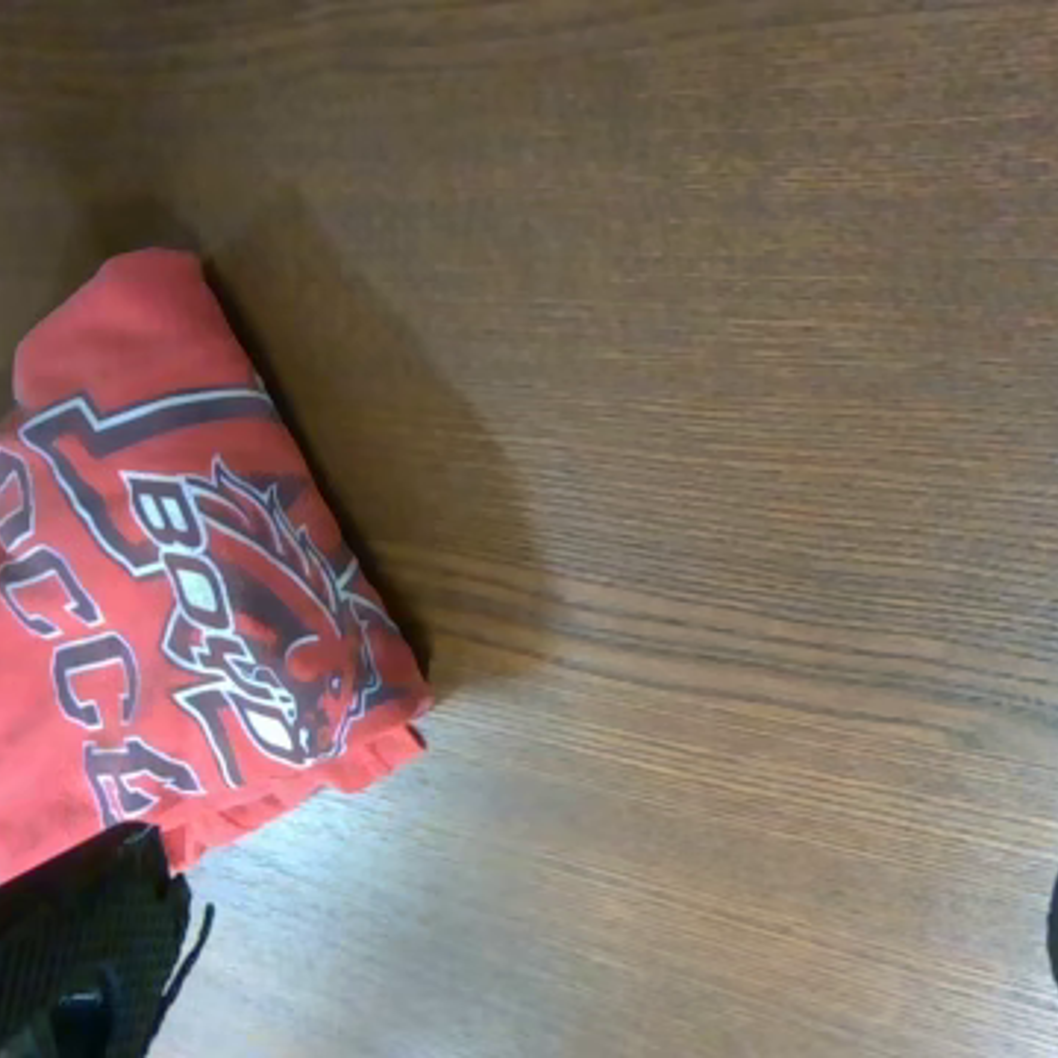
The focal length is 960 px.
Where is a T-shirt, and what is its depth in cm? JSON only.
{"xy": [157, 659], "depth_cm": 28.8}
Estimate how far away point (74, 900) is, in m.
0.078
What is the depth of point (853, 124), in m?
0.218
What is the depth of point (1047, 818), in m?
0.242
